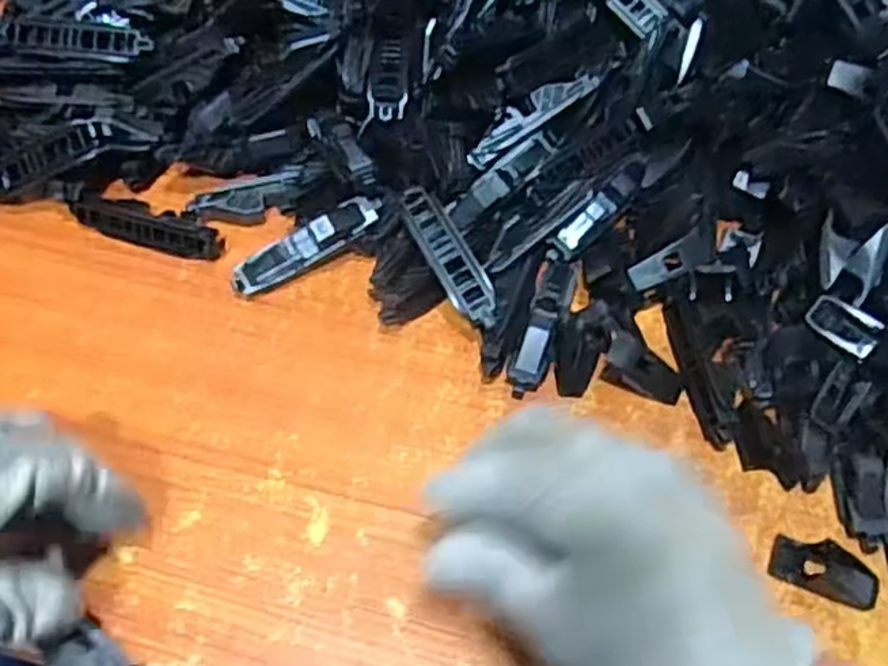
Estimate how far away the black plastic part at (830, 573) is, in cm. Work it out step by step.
Opposite edges: (771, 547), (879, 588)
True size ≈ 4.7 cm
Size in pixels = √((879 - 771)² + (588 - 547)²) = 116 px
Focal length ≈ 840 px
Depth = focal length × true size / size in pixels = 840 × 4.7 / 116 = 34.0 cm
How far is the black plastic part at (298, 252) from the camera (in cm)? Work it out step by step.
Opposite edges: (232, 287), (382, 207)
True size ≈ 8.4 cm
Size in pixels = √((382 - 232)² + (287 - 207)²) = 170 px
Depth = focal length × true size / size in pixels = 840 × 8.4 / 170 = 41.5 cm
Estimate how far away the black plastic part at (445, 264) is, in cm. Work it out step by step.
Opposite edges: (410, 187), (491, 325)
True size ≈ 7.7 cm
Size in pixels = √((491 - 410)² + (325 - 187)²) = 160 px
Depth = focal length × true size / size in pixels = 840 × 7.7 / 160 = 40.4 cm
